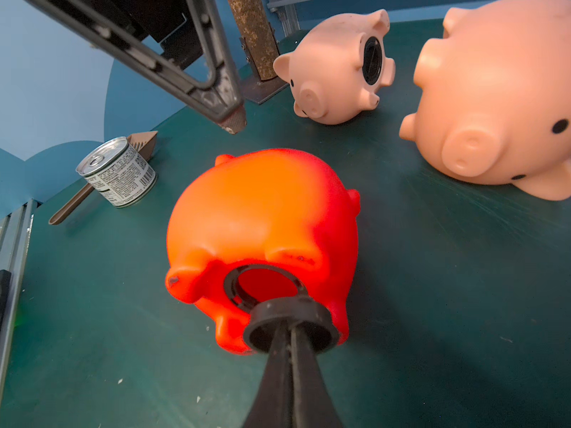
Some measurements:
nearer item, the small tin can at 115,168 vs the red piggy bank at 262,241: the red piggy bank
the small tin can at 115,168 len: 10.1 cm
estimated 3D distance, the red piggy bank at 262,241 to the small tin can at 115,168: 32.2 cm
